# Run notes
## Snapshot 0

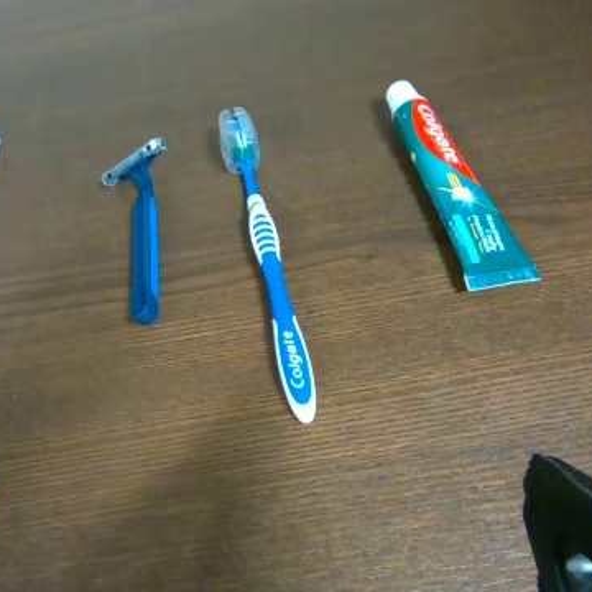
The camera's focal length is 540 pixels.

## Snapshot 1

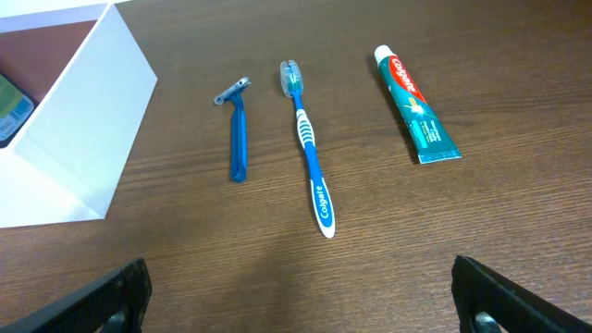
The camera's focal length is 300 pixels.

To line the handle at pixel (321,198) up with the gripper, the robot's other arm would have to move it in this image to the left.
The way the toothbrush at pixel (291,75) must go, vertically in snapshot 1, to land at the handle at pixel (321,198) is down.
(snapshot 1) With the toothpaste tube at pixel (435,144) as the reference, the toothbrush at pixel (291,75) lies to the left in the picture.
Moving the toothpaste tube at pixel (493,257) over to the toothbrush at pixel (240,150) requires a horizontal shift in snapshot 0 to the left.
